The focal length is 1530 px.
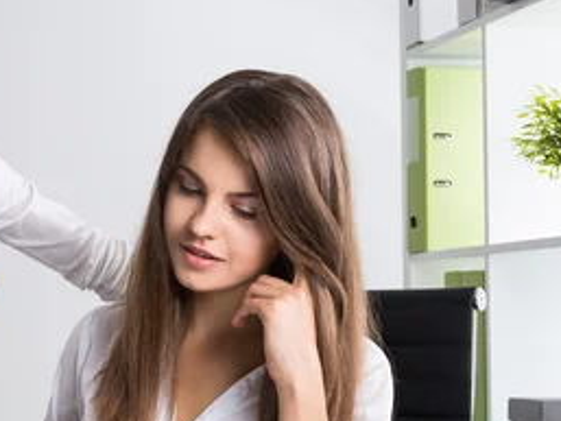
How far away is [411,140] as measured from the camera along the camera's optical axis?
11.5ft

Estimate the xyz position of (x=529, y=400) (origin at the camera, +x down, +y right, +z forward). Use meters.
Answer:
(0.36, 0.47, 2.94)

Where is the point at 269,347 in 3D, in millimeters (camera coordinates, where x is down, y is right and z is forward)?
(161, -13, 1791)

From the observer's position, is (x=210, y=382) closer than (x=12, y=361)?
Yes

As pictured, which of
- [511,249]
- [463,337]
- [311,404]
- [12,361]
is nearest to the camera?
[311,404]

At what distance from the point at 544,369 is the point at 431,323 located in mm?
1138

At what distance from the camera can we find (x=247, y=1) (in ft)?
13.5

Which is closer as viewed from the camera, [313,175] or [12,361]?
[313,175]

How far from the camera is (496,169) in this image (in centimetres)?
323

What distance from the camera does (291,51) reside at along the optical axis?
164 inches

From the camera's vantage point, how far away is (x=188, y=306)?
6.42 feet

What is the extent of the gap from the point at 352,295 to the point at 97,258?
57cm

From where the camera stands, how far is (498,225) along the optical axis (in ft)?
10.6

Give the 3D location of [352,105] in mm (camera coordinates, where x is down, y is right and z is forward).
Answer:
(-284, 194, 4226)

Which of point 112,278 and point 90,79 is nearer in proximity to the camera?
point 112,278

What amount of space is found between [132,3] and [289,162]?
7.52ft

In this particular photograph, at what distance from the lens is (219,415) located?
187cm

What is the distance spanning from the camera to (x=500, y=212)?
10.6 feet

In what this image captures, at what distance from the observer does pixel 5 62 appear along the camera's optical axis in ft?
12.9

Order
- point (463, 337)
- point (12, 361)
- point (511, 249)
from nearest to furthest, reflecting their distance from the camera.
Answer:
point (463, 337), point (511, 249), point (12, 361)

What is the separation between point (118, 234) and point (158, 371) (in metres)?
2.04

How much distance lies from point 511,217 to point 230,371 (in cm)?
144

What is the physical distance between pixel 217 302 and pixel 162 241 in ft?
0.37
